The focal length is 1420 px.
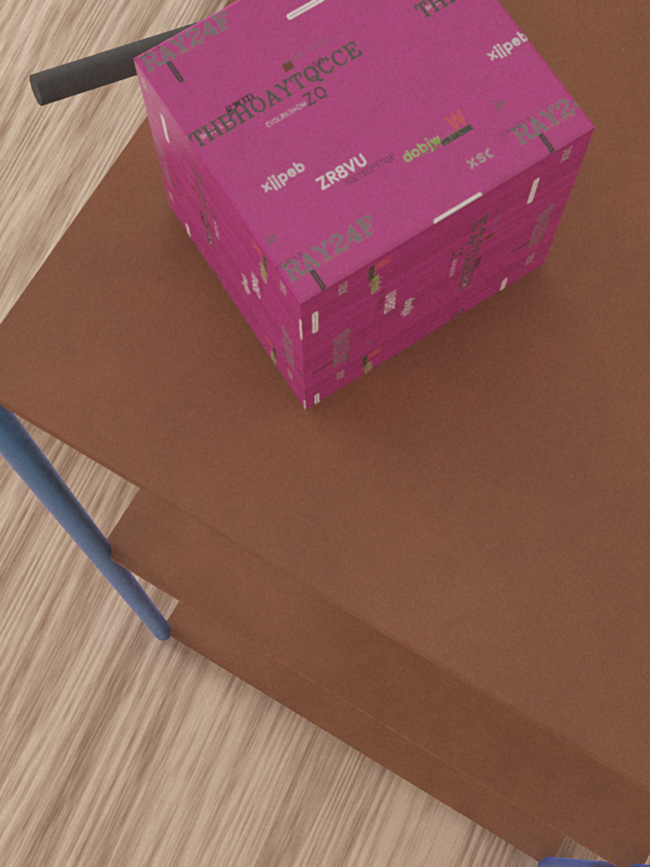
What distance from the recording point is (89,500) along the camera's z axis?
1.028m

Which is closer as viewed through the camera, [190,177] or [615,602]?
[190,177]

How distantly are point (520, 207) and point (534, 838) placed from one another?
657 mm

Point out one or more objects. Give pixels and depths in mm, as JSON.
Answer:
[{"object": "box", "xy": [360, 168], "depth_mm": 369}]

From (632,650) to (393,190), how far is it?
0.160 metres

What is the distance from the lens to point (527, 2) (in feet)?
1.604

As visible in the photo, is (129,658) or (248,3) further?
(129,658)

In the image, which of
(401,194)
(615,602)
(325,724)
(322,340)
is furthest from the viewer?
(325,724)

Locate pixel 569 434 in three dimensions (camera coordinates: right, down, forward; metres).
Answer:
(0.077, 0.000, 0.446)

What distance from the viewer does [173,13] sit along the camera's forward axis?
1.138 m

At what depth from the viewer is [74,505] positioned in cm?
61.8

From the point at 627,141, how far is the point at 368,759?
1.974 ft

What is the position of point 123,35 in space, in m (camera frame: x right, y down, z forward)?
(-0.160, -0.317, 1.133)

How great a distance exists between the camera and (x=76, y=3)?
44.91 inches

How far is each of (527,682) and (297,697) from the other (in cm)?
57.0

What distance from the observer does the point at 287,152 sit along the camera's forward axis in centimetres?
37.0

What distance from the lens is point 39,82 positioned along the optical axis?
0.959 m

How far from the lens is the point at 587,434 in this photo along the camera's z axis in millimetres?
446
